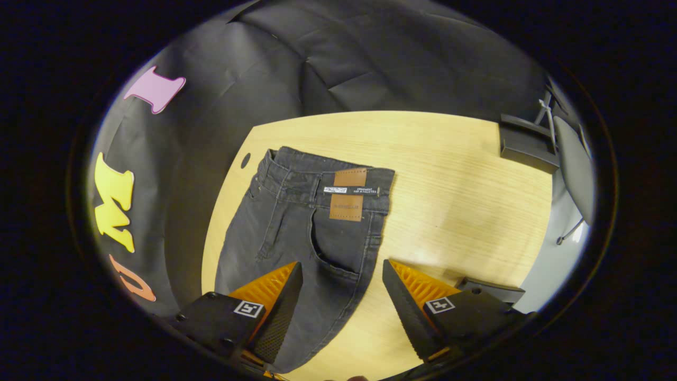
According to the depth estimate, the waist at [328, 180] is 21.6 cm from the camera.
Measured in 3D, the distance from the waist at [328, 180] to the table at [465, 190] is 16.1 cm.
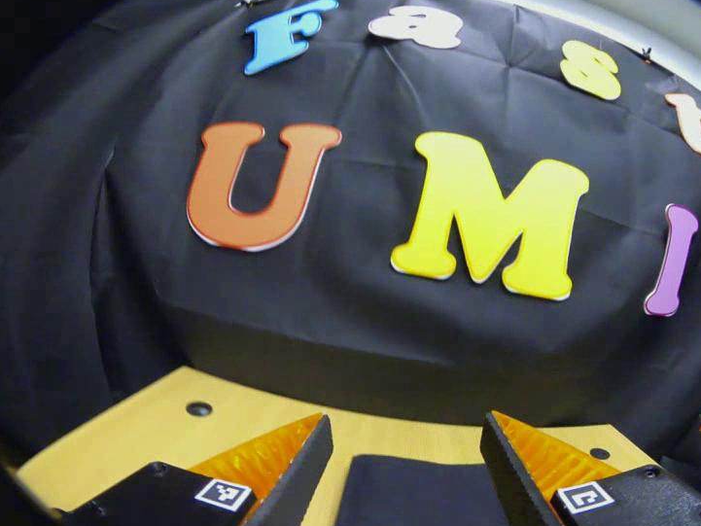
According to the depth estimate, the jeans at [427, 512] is 28.2 cm from the camera.
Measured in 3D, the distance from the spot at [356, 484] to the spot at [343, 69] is 82.8 cm.
